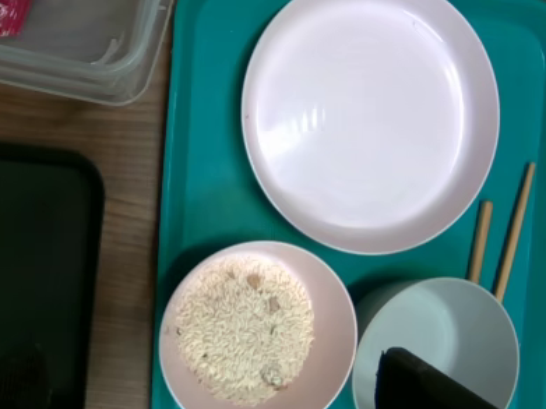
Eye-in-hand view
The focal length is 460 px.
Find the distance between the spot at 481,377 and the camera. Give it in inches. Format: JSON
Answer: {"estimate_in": 13.2}
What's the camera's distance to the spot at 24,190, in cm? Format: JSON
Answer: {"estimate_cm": 26.4}
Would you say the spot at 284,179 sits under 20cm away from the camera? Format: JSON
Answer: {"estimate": false}
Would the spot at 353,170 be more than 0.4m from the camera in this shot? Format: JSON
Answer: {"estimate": false}
